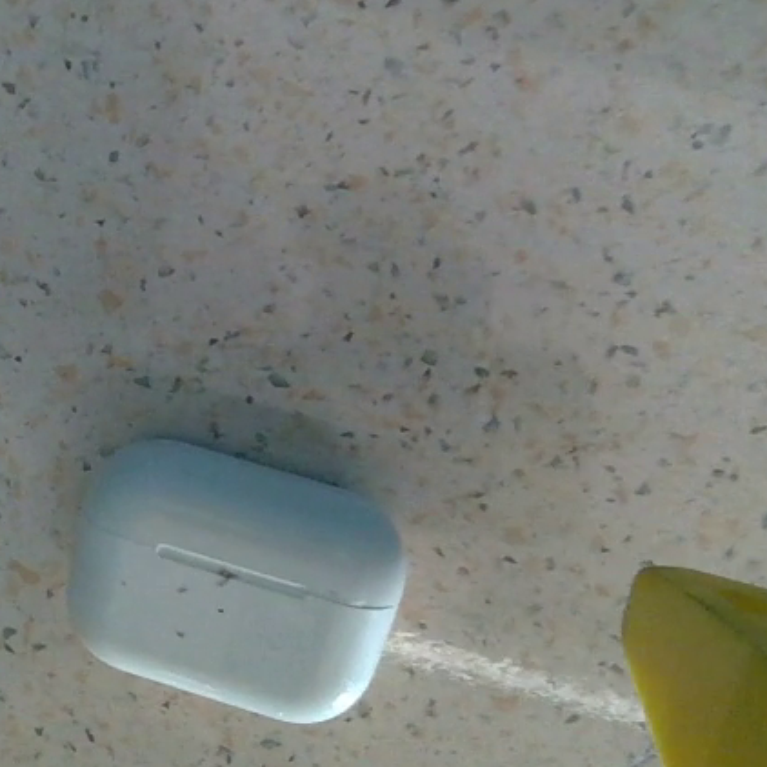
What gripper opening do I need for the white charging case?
~5.8 cm

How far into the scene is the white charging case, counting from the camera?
~12.0 cm

